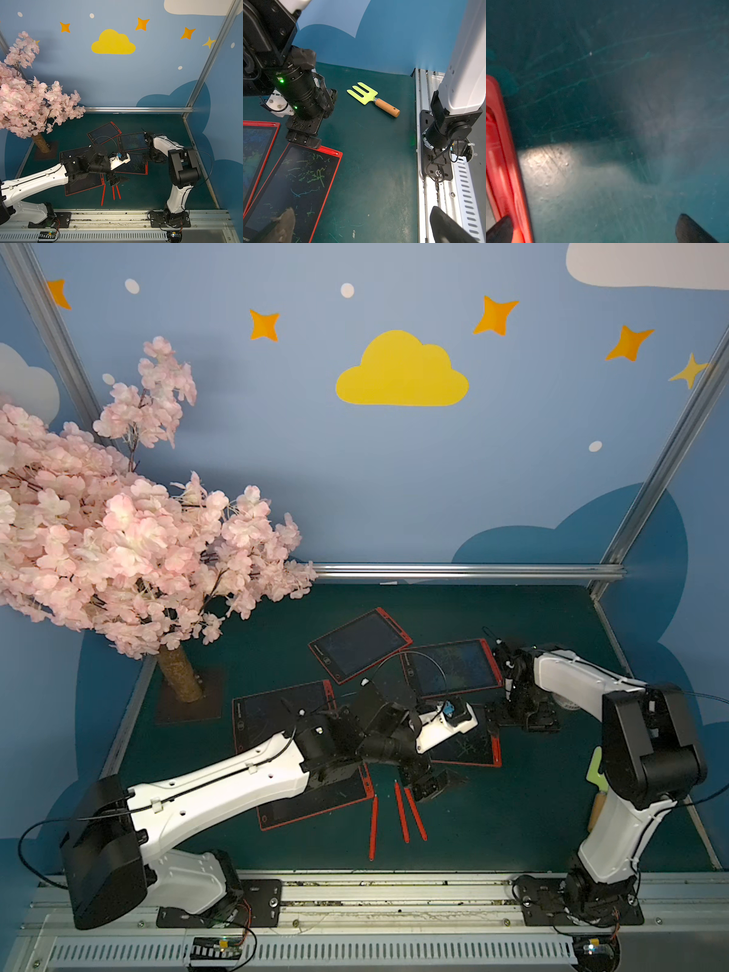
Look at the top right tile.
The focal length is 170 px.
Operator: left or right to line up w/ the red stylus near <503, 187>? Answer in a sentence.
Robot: The lateral correction needed for the red stylus near <503, 187> is to the left.
